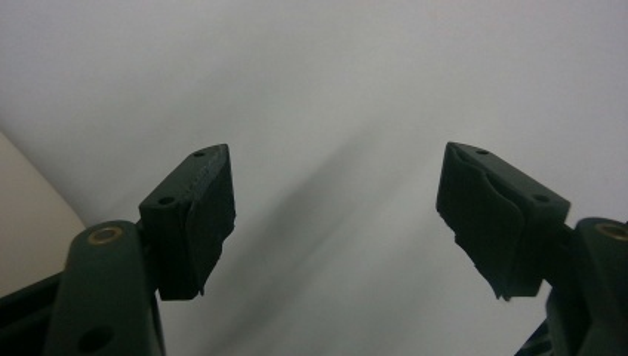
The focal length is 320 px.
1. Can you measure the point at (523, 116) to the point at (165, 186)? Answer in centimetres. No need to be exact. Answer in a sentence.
The point at (523, 116) and the point at (165, 186) are 17cm apart.
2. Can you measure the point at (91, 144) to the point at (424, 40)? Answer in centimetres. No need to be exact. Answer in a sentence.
The point at (91, 144) and the point at (424, 40) are 16cm apart.
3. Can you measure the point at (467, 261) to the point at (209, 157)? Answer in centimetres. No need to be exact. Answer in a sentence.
The point at (467, 261) and the point at (209, 157) are 13cm apart.
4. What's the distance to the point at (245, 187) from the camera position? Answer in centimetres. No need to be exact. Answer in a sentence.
From the lens, the point at (245, 187) is about 14cm away.
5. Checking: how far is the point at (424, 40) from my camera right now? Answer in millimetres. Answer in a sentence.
From the viewpoint of this photo, the point at (424, 40) is 156mm away.
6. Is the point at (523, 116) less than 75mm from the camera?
No.
